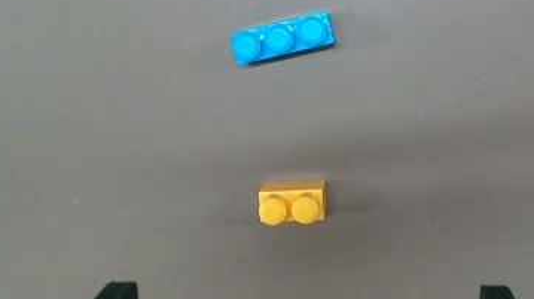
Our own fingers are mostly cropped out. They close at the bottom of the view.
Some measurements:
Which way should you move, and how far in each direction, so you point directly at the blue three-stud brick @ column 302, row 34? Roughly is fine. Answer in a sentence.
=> The sideways and vertical offset from the gripper's axis to the blue three-stud brick @ column 302, row 34 is 3 centimetres left and 7 centimetres up.
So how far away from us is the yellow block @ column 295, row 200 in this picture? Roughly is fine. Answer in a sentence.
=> From where the picture was taken, the yellow block @ column 295, row 200 is about 56 centimetres away.
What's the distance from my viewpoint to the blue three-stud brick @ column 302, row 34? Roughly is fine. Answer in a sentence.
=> The estimated depth of the blue three-stud brick @ column 302, row 34 from the camera is 54 centimetres.
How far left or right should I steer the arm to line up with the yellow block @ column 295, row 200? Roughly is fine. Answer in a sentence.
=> For the fingers to line up with the yellow block @ column 295, row 200, the hand should shift 4 centimetres left.
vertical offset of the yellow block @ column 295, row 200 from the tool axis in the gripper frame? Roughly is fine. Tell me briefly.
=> It's 9 centimetres down in the gripper's frame.
